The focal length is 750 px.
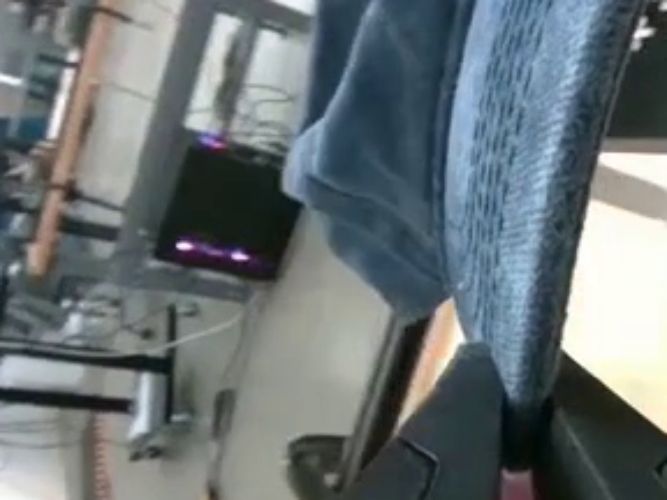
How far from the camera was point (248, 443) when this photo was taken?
2895 mm

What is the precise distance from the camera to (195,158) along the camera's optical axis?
109.05 inches

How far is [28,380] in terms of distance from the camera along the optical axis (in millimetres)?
3654

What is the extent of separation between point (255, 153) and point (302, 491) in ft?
7.810

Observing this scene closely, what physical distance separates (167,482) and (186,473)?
0.261 meters

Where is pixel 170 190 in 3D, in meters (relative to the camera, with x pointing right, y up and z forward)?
(-0.570, 0.210, 2.794)

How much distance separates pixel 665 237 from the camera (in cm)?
31.1

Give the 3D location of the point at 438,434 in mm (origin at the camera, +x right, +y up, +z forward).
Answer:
(11, -19, 76)

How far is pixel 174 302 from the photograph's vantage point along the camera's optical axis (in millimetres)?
3739

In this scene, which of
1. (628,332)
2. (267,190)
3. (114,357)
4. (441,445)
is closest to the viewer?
(441,445)

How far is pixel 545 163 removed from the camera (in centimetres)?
8.5

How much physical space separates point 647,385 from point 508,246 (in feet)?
0.799

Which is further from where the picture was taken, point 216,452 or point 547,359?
point 216,452

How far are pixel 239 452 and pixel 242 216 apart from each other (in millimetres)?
907

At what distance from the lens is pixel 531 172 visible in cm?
8.8

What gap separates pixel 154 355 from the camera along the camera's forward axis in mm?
3618

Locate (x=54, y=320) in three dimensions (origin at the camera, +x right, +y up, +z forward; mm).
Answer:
(-1235, -320, 3568)

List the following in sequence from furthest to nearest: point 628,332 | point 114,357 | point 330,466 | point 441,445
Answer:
point 114,357, point 330,466, point 628,332, point 441,445

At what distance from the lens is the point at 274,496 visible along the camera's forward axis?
2598 mm

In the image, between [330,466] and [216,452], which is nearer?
[330,466]

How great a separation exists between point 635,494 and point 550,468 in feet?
0.053

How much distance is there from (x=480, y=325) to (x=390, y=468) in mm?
43

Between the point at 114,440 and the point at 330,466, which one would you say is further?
the point at 114,440
